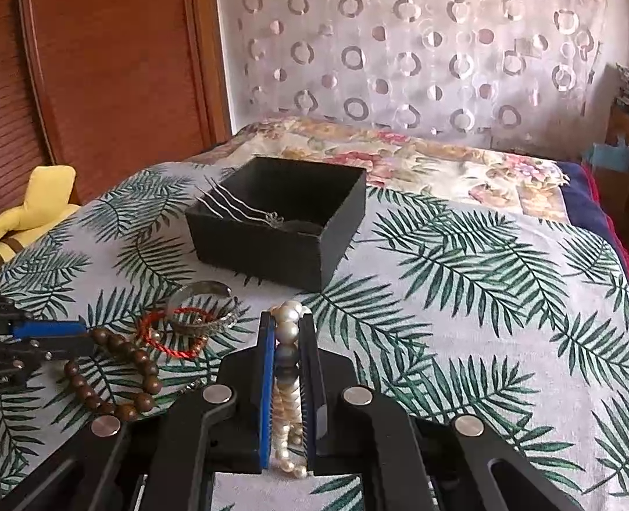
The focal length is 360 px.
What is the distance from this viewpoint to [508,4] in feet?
4.43

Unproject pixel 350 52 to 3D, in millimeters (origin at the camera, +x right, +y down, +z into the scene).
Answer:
(233, -1182, 1856)

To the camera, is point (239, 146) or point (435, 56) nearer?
point (239, 146)

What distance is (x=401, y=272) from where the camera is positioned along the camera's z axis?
30.3 centimetres

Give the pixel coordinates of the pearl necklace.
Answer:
[286, 367]

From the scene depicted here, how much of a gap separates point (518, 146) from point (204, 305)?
82.75 inches

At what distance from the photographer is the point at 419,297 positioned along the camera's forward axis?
0.28 meters

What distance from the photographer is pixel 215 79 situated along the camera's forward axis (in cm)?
209.4

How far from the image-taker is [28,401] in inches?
7.56

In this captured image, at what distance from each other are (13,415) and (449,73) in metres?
2.16

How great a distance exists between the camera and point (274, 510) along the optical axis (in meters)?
0.15

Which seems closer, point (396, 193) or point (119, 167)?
point (396, 193)

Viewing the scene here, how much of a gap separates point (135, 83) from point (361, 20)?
137.3cm

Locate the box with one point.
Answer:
(282, 222)

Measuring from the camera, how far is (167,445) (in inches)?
2.43

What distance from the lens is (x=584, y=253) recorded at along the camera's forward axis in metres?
0.30

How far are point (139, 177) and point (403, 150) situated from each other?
1037mm

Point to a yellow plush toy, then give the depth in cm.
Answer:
(20, 216), 52.9 cm

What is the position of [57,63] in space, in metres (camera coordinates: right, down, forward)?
(-0.701, -0.525, 0.692)

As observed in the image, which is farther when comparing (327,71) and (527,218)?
(327,71)

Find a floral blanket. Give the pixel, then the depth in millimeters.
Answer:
(404, 158), 1236 millimeters

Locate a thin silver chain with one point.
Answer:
(229, 205)
